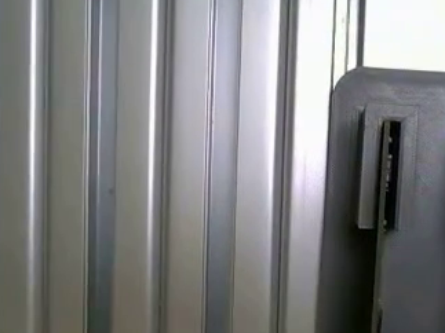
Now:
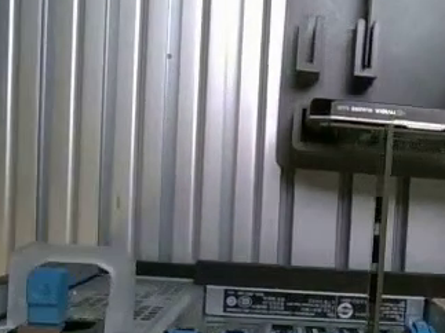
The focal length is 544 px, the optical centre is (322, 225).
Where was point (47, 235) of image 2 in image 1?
out of view
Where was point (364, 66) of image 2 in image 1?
out of view
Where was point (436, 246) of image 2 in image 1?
out of view
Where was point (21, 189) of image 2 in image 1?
out of view
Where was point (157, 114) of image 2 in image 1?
out of view
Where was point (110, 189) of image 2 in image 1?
out of view
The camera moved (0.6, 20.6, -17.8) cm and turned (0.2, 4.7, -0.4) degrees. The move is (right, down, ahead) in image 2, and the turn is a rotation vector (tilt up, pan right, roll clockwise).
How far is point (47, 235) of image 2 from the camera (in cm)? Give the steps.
Same point in image 1: out of view, so can't triangulate
Estimated depth ≈ 35.4 cm
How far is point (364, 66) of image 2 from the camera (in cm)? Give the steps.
Same point in image 1: out of view, so can't triangulate
Estimated depth ≈ 33.9 cm
